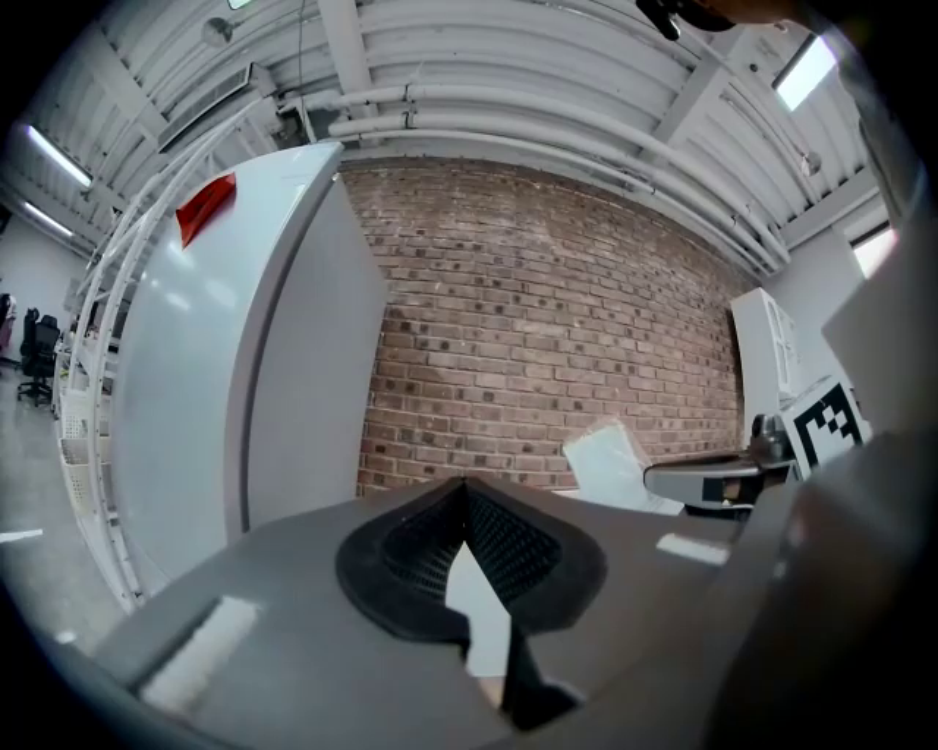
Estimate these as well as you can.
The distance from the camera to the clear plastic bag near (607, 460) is 18 cm.
